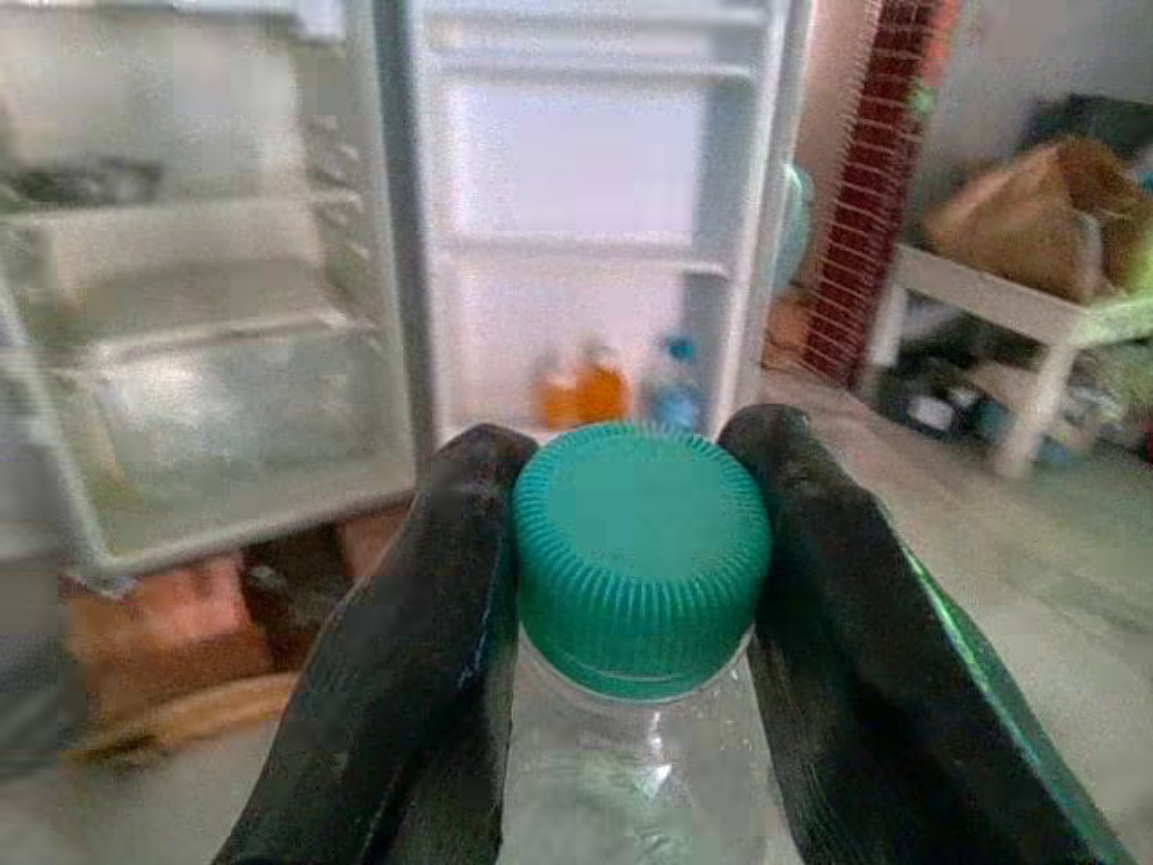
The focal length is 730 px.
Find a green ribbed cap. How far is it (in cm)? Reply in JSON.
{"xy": [642, 527], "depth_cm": 8.1}
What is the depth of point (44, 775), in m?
0.909
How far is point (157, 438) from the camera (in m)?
0.819
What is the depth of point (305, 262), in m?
0.832
